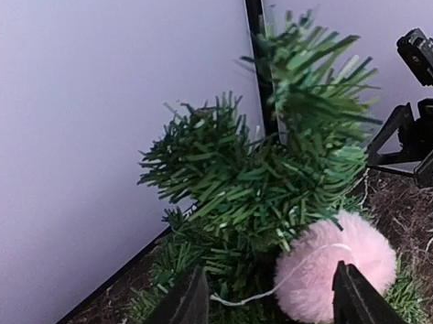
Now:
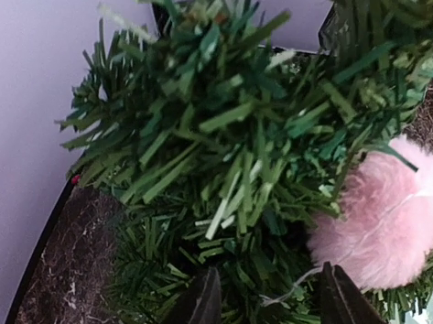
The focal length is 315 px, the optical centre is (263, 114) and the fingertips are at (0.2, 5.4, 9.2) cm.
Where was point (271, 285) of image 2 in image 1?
[240, 295]
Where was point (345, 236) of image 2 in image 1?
[287, 268]
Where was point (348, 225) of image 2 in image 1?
[290, 260]
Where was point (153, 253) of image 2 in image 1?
[182, 268]
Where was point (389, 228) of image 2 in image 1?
[311, 266]
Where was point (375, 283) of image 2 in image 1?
[300, 309]
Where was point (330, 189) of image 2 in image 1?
[287, 235]
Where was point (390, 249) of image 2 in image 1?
[311, 283]
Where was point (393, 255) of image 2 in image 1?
[313, 289]
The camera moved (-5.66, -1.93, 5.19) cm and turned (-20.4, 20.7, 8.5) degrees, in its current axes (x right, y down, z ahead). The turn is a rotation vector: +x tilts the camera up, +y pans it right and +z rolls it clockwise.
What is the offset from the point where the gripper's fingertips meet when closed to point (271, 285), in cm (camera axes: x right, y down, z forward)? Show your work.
Same point in image 1: (240, 295)
Lens distortion: large, but it has little effect on this depth
Corrected for the turn = (240, 295) rotated by (20.4, -20.7, -8.5) degrees = (146, 184)
Parallax in x = 146 - 271 = -125 px
Pixels from centre = 146 - 263 = -117 px
Depth = (focal length * move right - pixels from centre * move ahead) / parallax = (315 * (-5.66) - (-117) * 5.19) / (-125) = (-1782.9 - (-607.23)) / (-125) = -1175.67 / (-125) = 9.4 cm
Right of the camera ≈ 0.3 cm
Down from the camera ≈ 5.6 cm
Offset = (right, down, depth) - fingertips = (0.3, 5.6, 9.4) - (0.2, 5.4, 9.2) = (0.1, 0.2, 0.2) cm
If I closed now, would that point be between the fingertips? yes
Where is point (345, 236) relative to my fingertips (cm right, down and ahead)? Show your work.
Same point in image 1: (287, 268)
Lens distortion: large, but it has little effect on this depth
Corrected for the turn = (287, 268) rotated by (20.4, -20.7, -8.5) degrees = (187, 150)
Parallax in x = 187 - 345 = -158 px
Pixels from centre = 187 - 263 = -76 px
Depth = (focal length * move right - pixels from centre * move ahead) / parallax = (315 * (-5.66) - (-76) * 5.19) / (-158) = (-1782.9 - (-394.44)) / (-158) = -1388.46 / (-158) = 8.8 cm
Right of the camera ≈ 2.5 cm
Down from the camera ≈ 3.7 cm
Offset = (right, down, depth) - fingertips = (2.5, 3.7, 8.8) - (0.2, 5.4, 9.2) = (2.3, -1.7, -0.4) cm
If I closed now, would that point be between the fingertips? maybe
